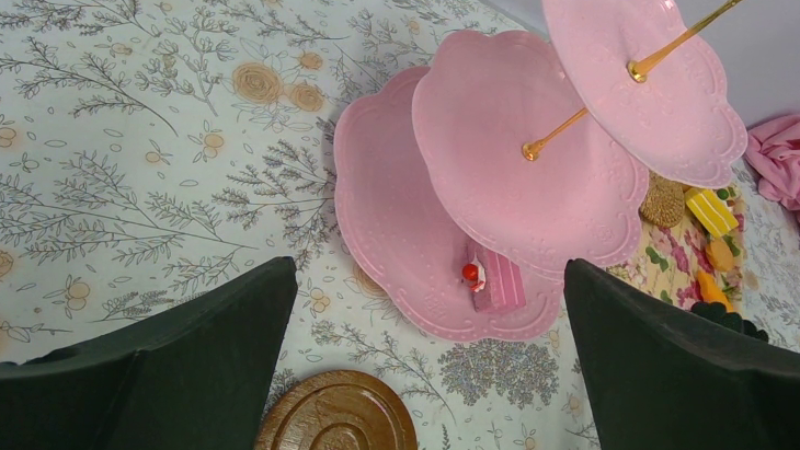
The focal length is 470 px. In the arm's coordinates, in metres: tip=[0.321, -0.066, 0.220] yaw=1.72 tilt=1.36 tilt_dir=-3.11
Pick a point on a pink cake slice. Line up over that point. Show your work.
Pink cake slice: pixel (501, 296)
Spot straight below the gripper: (286, 358)
Gap right in the picture ≈ 0.157 m
Gap up in the picture ≈ 0.056 m
Picture right, in the arm's axes = (cos(yaw), sin(yaw)) = (cos(1.72), sin(1.72)) = (-0.149, 0.989)
Picture up, in the arm's axes = (-sin(yaw), cos(yaw)) = (-0.989, -0.149)
Move = gap right * picture right + gap up * picture up = 0.157 * (-0.149, 0.989) + 0.056 * (-0.989, -0.149) = (-0.079, 0.147) m
Goal = tip + move = (0.321, -0.066) + (-0.079, 0.147) = (0.242, 0.081) m
Distance to move = sqrt((-0.079)^2 + 0.147^2) = 0.167 m
Lined up before moving (within 0.02 m)? 0.167 >= 0.02, so no
